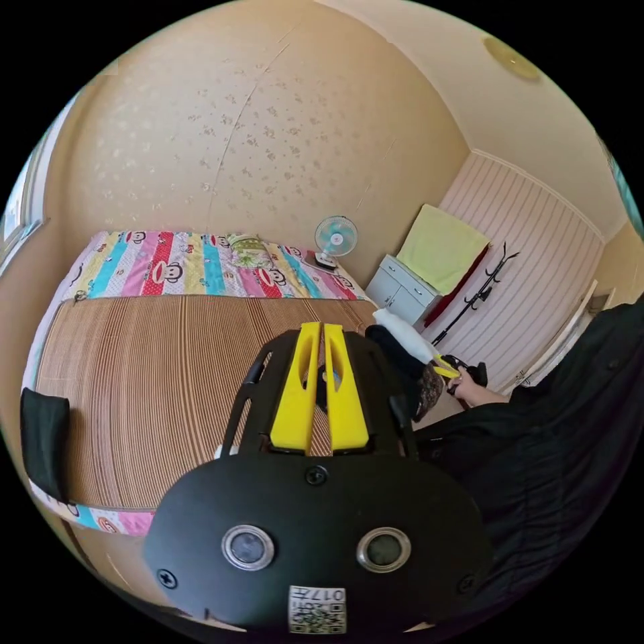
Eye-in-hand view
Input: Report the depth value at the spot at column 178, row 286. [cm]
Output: 82.8
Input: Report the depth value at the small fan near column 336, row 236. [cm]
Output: 169.5
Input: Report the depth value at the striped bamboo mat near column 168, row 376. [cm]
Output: 52.0
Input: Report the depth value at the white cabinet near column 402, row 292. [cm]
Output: 254.9
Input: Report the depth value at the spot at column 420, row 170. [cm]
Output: 178.7
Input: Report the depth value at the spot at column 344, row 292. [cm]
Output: 165.0
